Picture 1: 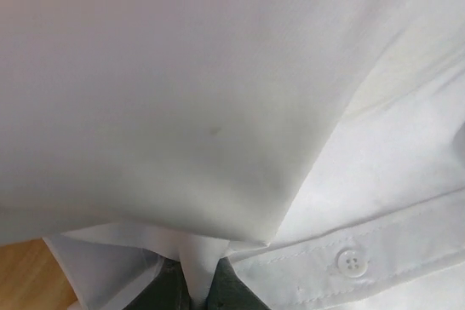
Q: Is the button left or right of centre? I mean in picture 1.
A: Right.
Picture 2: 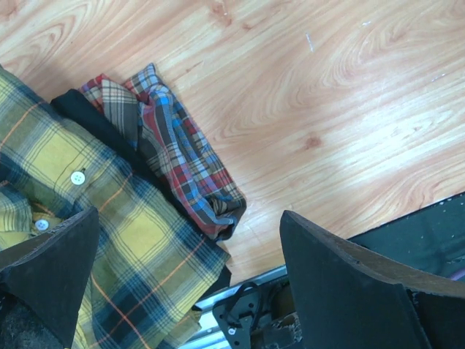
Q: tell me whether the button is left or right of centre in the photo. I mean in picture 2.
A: Left.
